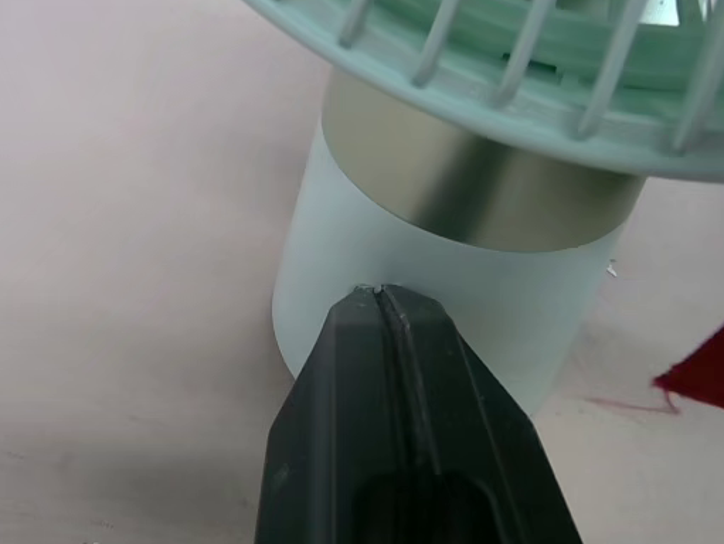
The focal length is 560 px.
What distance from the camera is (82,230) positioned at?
158 mm

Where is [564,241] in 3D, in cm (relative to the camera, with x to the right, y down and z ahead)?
(3.4, -0.5, 9.4)

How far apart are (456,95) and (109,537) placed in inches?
4.10

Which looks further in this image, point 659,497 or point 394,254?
point 659,497

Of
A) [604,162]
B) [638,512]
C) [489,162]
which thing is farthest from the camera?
[638,512]

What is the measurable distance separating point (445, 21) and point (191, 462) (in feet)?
0.33

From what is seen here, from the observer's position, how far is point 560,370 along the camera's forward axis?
0.480 ft

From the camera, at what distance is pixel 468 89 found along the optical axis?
0.06 meters

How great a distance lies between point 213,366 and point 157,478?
0.03 metres

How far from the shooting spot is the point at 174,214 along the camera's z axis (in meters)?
0.17

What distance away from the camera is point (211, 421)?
0.12m

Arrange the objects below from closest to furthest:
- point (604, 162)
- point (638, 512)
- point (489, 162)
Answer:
point (604, 162) < point (489, 162) < point (638, 512)

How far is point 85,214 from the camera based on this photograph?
0.531 ft

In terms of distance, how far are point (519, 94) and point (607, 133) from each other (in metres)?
0.01

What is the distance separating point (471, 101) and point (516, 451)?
3.9 centimetres

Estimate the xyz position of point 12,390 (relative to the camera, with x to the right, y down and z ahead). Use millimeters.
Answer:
(-80, 27, 124)

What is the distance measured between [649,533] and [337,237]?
0.307 feet

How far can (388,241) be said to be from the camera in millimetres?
98

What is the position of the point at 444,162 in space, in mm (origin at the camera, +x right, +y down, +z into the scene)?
(13, -17, 86)

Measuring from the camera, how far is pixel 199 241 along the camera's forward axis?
0.16 metres

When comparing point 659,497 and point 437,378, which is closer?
point 437,378

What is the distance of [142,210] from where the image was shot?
0.17 meters

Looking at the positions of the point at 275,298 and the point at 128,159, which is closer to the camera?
the point at 275,298
